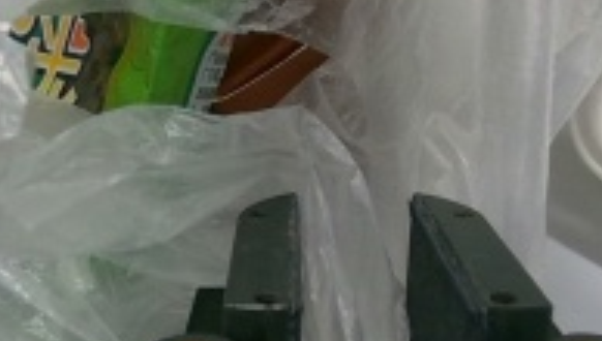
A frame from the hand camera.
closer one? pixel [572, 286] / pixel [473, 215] Pixel [473, 215].
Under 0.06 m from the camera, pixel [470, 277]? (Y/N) N.
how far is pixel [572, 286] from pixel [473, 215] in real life Around 0.064 m.
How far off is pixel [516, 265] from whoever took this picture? Around 0.081 m.
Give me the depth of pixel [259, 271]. Around 0.082 m.
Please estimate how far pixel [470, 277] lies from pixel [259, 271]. Around 0.025 m.
